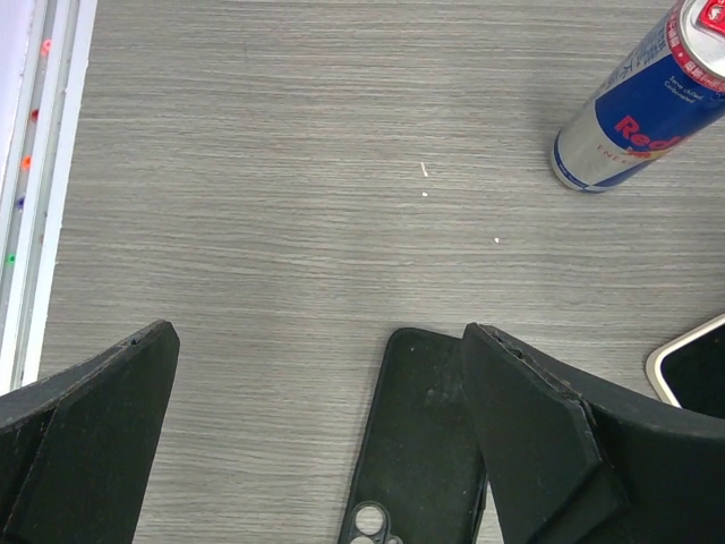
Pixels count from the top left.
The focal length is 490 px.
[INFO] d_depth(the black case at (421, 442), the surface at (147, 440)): 17.6 cm
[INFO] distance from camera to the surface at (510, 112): 34.4 cm
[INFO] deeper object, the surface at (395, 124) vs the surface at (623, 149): the surface at (395, 124)
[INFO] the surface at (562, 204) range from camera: 33.2 cm
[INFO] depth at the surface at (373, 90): 34.5 cm
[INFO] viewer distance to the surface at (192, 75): 34.4 cm
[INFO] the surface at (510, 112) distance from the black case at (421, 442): 22.8 cm
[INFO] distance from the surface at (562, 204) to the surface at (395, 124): 12.4 cm
